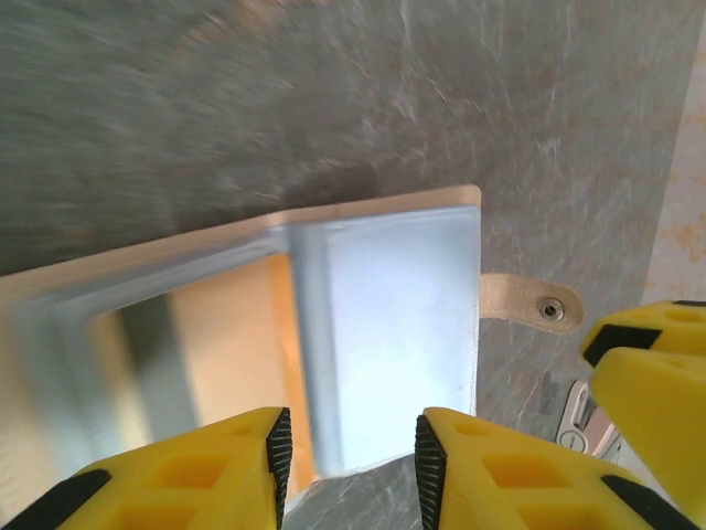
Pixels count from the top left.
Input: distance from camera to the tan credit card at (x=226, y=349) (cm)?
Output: Around 11.8 cm.
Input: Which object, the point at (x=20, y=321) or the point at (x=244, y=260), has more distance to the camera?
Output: The point at (x=244, y=260).
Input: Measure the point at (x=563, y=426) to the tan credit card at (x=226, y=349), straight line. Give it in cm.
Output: Around 37.7 cm.
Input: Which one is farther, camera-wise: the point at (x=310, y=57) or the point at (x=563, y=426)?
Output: The point at (x=563, y=426).
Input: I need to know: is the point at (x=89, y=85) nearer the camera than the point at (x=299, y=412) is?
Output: Yes.
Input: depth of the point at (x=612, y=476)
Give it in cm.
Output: Around 6.2 cm.
